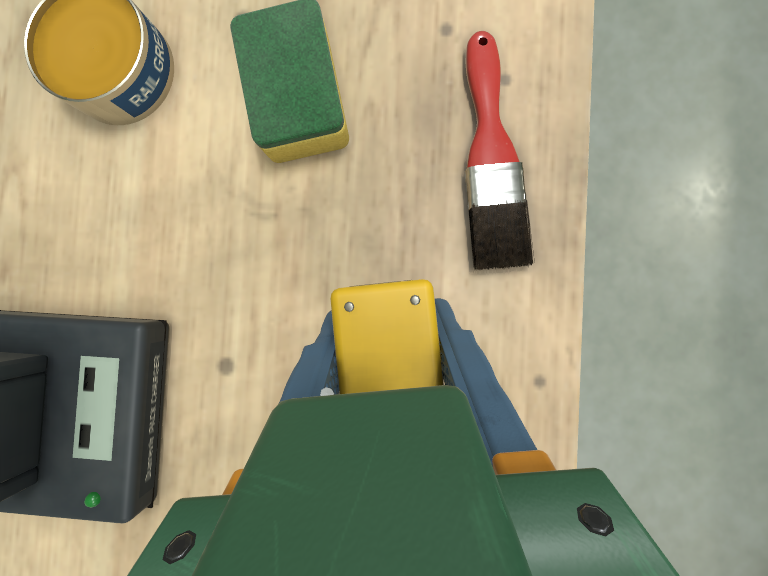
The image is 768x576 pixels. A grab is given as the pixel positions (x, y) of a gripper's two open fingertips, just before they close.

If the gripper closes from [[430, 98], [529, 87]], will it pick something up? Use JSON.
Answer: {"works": false, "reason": "off_balance"}

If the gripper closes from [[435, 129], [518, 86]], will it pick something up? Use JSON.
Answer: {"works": false, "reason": "off_balance"}

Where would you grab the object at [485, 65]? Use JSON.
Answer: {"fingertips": [[450, 157], [528, 147]]}

